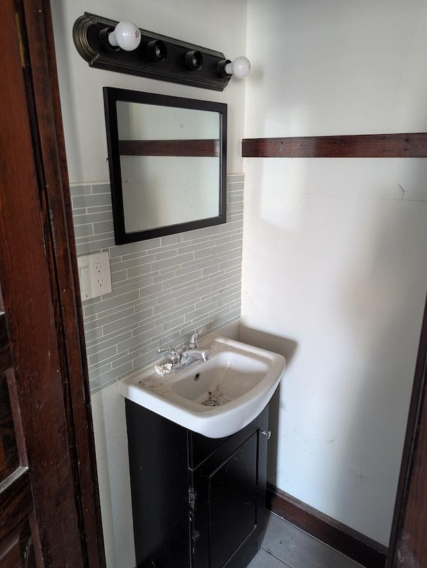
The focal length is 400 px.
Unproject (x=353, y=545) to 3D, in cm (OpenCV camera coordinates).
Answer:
(60, 112, 170)

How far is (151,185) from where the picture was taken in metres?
1.31

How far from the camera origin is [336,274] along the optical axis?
1.54 meters

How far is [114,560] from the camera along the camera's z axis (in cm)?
145

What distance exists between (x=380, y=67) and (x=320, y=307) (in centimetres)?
86

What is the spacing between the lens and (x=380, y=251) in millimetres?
1424

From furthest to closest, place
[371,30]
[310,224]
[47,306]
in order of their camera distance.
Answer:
[310,224], [371,30], [47,306]

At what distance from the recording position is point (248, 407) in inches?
49.6

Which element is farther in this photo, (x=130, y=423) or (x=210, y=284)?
(x=210, y=284)

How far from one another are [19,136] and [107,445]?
3.31 feet

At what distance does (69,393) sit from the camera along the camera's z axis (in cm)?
101

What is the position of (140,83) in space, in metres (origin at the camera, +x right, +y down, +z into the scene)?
(-0.22, -0.60, 1.22)

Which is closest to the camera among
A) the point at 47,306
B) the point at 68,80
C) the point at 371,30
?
the point at 47,306

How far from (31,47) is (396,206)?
1.14 metres

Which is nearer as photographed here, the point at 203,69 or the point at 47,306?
the point at 47,306

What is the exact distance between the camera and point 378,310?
1.47m

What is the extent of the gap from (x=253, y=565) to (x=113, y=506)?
0.73 metres

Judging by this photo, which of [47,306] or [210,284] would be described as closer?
[47,306]

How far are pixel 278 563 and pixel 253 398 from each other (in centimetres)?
95

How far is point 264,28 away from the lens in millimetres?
1525

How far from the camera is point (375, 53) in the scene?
131 centimetres

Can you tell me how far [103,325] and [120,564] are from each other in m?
0.94

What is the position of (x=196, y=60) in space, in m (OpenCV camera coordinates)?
(-0.06, -0.71, 1.29)
